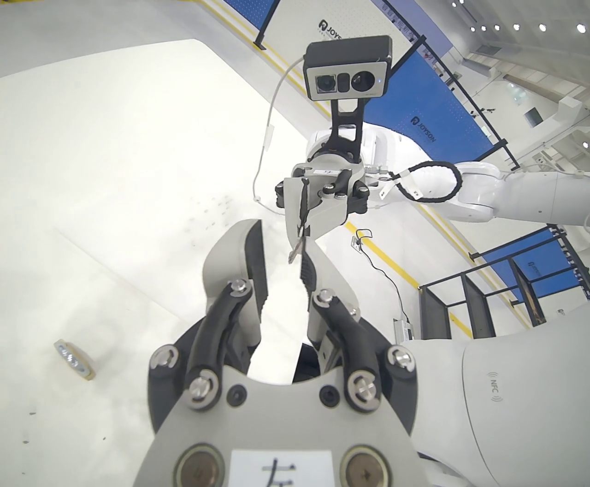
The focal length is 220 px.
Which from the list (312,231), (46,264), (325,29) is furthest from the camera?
(325,29)

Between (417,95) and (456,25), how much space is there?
2955 mm

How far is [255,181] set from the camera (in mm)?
457

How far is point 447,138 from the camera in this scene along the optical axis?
243.4 centimetres

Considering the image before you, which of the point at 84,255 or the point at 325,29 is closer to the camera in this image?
the point at 84,255

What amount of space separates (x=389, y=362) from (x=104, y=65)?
0.580 m

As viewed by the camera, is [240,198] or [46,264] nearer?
[46,264]

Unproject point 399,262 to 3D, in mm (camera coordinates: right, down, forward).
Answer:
(1088, 176, 2109)

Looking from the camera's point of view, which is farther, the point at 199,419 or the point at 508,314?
the point at 508,314

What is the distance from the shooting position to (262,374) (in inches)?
12.09

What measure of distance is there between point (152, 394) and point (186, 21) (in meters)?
2.922

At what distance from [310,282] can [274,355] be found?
270 mm

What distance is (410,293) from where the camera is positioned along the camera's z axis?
6.490 feet

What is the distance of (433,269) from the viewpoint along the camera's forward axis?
2530mm

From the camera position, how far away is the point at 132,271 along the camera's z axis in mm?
262

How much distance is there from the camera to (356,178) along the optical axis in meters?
0.200

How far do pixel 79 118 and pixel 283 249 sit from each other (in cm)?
37.6

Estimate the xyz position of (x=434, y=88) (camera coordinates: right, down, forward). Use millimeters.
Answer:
(1545, -1618, 2176)

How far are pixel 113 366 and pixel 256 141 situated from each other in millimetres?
492

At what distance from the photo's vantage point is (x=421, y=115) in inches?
93.91

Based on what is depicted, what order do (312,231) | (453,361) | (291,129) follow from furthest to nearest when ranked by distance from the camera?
(291,129), (453,361), (312,231)

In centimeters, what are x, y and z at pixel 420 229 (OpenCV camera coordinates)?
(172.5, -18.0, 280.0)

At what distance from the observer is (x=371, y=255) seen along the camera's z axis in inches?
74.00
